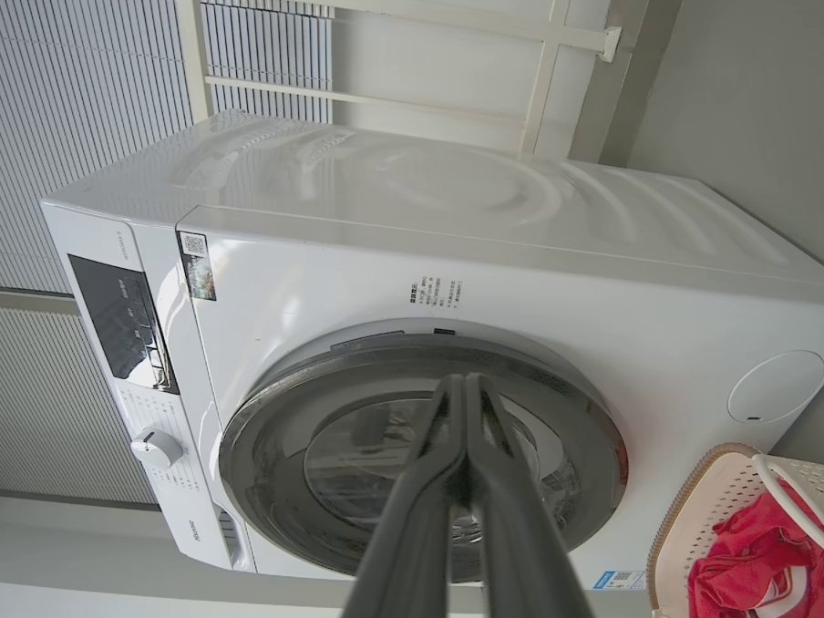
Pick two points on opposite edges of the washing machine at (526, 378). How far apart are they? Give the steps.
True size ≈ 81.5 cm
Edges: (83, 321), (797, 414)
Size in pixels = √((797 - 83)² + (414 - 321)²) = 720 px
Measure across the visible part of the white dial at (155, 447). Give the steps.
True size ≈ 5.4 cm
Edges: (140, 432), (172, 464)
Size in pixels = √((172 - 140)² + (464 - 432)²) = 45 px
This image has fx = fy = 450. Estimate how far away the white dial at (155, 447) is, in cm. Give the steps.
Distance = focal length × true size / size in pixels = 450 × 5.4 / 45 = 54.0 cm
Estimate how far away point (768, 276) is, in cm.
45.9
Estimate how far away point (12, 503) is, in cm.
198.5
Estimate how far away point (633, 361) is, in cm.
48.7
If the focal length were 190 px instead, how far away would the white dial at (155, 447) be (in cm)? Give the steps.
Distance = focal length × true size / size in pixels = 190 × 5.4 / 45 = 22.8 cm
